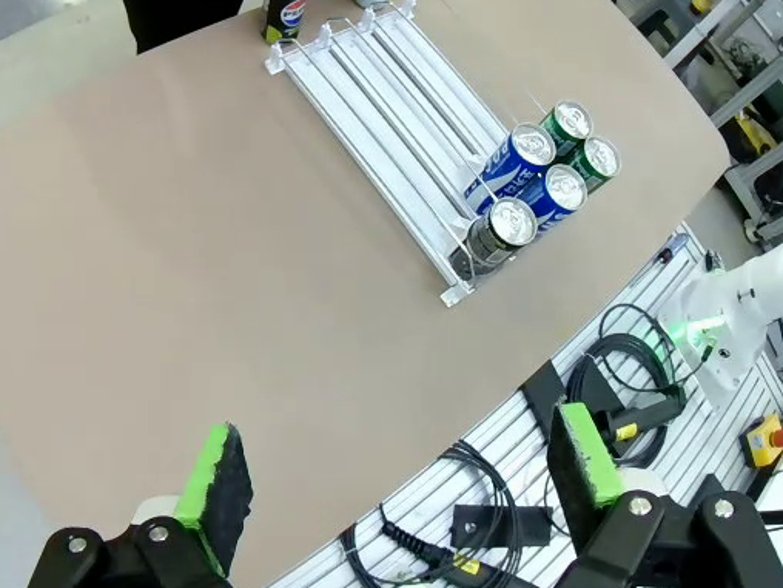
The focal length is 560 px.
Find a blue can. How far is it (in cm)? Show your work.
Position in the image: (558, 193)
Endpoints: (542, 176), (568, 215)
Size in pixels = sqrt((568 - 542)^2 + (215 - 176)^2) = 47 px
Physical size: about 4.7 cm
Depth = focal length * physical size / size in pixels = 560 * 4.7 / 47 = 56.0 cm
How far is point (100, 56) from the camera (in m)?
1.617
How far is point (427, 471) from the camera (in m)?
0.698
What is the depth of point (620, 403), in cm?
78.4
